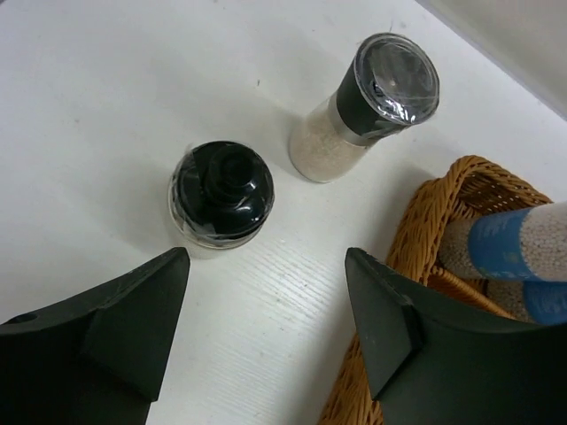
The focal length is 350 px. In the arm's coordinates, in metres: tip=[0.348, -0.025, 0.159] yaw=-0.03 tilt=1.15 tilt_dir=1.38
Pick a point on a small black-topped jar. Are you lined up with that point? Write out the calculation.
Small black-topped jar: pixel (221, 190)
Where the gripper would land if it went straight down: (213, 279)
Error right in the image ~ -0.019 m, ignoring height (the point only appears right of the landing spot because of the viewpoint)
Error up in the image ~ 0.029 m
Image right, in the arm's axes = (cos(yaw), sin(yaw)) = (cos(-0.03), sin(-0.03)) = (1.000, -0.030)
Image up, in the arm's axes = (-sin(yaw), cos(yaw)) = (0.030, 1.000)
Move = error right * image right + error up * image up = -0.019 * (1.000, -0.030) + 0.029 * (0.030, 1.000) = (-0.018, 0.030) m
Goal = tip + move = (0.348, -0.025) + (-0.018, 0.030) = (0.330, 0.005) m
Distance to move = sqrt((-0.018)**2 + 0.030**2) = 0.035 m
Lined up (within 0.02 m)? 0.035 >= 0.02, so no
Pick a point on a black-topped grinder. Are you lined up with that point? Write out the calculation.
Black-topped grinder: pixel (371, 102)
Where the gripper would land if it went straight down: (213, 279)
Error right in the image ~ 0.069 m
Error up in the image ~ 0.095 m
Image right, in the arm's axes = (cos(yaw), sin(yaw)) = (cos(-0.03), sin(-0.03)) = (1.000, -0.030)
Image up, in the arm's axes = (-sin(yaw), cos(yaw)) = (0.030, 1.000)
Move = error right * image right + error up * image up = 0.069 * (1.000, -0.030) + 0.095 * (0.030, 1.000) = (0.072, 0.093) m
Goal = tip + move = (0.348, -0.025) + (0.072, 0.093) = (0.420, 0.068) m
Distance to move = sqrt(0.072**2 + 0.093**2) = 0.118 m
Lined up (within 0.02 m)? 0.118 >= 0.02, so no
